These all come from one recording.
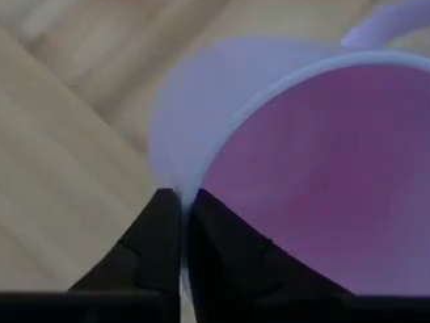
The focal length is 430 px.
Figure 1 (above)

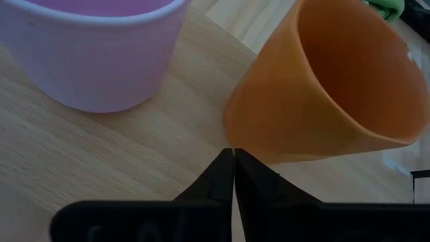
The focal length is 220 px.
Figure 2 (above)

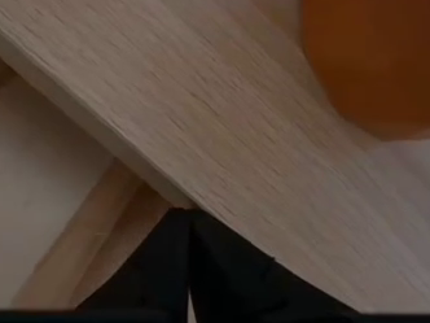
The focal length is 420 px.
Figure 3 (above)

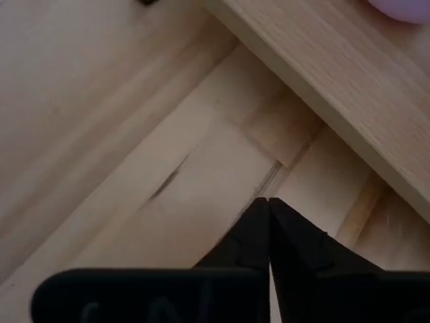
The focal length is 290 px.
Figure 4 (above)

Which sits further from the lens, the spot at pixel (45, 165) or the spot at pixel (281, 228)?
The spot at pixel (45, 165)
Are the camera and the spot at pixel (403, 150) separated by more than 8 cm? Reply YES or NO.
YES
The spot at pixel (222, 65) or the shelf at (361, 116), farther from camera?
The spot at pixel (222, 65)
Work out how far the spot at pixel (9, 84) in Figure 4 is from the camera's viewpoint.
13.6 cm
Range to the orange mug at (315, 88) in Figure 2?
8.4 cm
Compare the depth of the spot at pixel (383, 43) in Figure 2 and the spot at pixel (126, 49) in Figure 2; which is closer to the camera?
The spot at pixel (126, 49) in Figure 2
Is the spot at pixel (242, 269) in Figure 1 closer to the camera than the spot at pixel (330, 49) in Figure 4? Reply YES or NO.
YES
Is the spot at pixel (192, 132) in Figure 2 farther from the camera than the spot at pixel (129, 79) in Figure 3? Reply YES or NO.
YES
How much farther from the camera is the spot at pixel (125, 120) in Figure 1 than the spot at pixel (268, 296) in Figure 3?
34.5 cm
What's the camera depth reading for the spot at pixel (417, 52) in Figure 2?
44.7 cm
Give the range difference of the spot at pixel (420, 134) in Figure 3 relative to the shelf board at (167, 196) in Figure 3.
2.2 cm
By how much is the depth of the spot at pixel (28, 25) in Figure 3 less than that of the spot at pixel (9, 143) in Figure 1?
25.5 cm
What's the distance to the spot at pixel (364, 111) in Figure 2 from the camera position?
13.5 cm
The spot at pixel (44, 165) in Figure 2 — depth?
12.3 cm
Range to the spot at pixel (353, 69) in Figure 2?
14.0 cm
